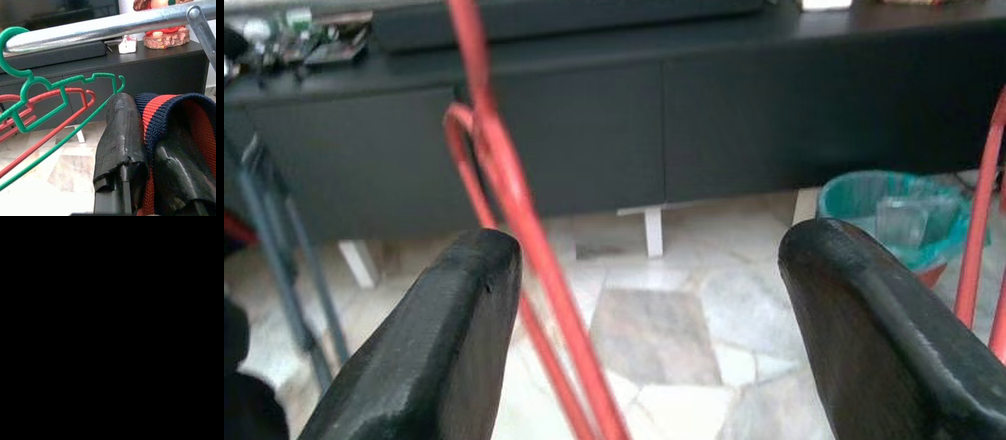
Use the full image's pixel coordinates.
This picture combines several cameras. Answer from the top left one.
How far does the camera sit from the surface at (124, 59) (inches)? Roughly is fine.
Its depth is about 36 inches.
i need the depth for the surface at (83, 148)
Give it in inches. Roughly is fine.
The depth is 47 inches.
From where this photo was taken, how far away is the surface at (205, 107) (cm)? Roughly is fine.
Close to 7 centimetres.
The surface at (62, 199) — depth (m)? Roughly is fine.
0.92 metres or so.
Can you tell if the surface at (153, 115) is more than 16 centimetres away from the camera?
nope
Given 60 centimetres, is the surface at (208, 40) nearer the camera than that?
yep
